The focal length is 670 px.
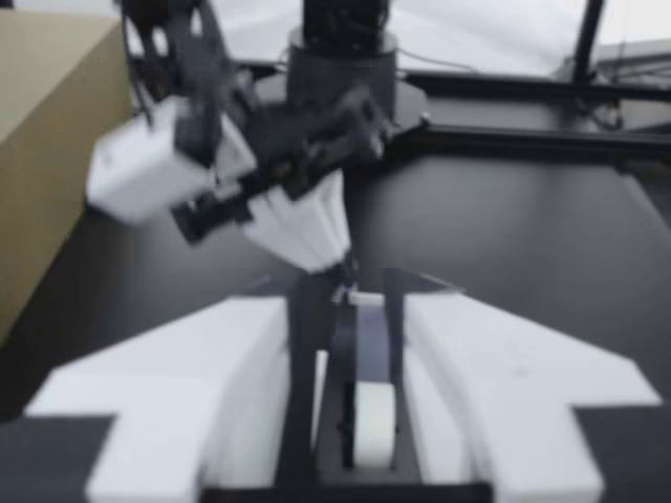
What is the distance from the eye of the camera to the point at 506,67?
3.029 ft

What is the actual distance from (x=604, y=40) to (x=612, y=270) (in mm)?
577

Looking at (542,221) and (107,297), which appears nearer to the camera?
(107,297)

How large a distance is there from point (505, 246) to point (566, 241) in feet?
0.195

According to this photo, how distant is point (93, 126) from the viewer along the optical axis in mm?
605

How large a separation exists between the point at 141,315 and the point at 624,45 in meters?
0.810

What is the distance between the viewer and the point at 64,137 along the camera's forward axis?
54.1 cm

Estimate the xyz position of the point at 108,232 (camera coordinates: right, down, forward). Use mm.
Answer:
(-213, -14, 575)

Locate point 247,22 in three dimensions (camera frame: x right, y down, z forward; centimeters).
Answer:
(-16.0, -33.5, 99.1)

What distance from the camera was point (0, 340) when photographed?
1.501 ft

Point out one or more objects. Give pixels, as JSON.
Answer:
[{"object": "dispenser", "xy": [373, 346]}]

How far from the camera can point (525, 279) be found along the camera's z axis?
554mm

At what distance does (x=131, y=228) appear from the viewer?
0.581 m

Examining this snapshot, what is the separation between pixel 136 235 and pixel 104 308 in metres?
0.095

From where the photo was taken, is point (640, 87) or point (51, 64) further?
point (640, 87)

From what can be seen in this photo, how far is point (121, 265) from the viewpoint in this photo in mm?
540

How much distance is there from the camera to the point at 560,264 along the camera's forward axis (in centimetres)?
57.2

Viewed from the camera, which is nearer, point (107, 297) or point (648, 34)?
point (107, 297)
